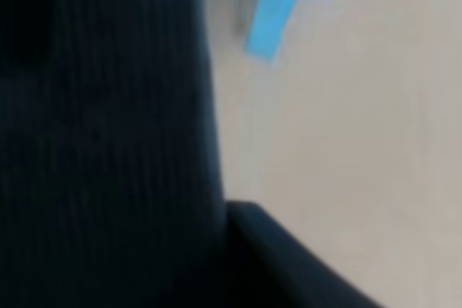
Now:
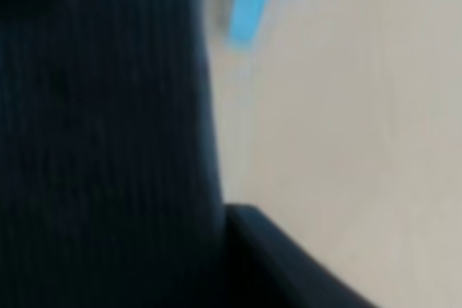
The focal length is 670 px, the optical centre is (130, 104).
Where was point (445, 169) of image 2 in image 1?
out of view
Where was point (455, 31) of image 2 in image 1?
out of view
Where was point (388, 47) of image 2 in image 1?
[425, 60]
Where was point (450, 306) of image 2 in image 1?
out of view
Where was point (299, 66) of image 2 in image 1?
[325, 79]
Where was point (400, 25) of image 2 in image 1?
[439, 36]
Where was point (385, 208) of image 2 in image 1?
[415, 244]
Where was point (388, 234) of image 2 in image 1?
[416, 273]
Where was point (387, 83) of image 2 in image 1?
[422, 102]
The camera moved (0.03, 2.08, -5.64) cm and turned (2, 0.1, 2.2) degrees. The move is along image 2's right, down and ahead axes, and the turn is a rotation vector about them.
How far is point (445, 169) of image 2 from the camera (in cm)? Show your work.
Match in image 1: out of view, so can't triangulate
Estimated depth ~ 48.8 cm
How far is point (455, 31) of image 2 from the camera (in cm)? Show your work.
Match in image 1: out of view, so can't triangulate
Estimated depth ~ 51.3 cm
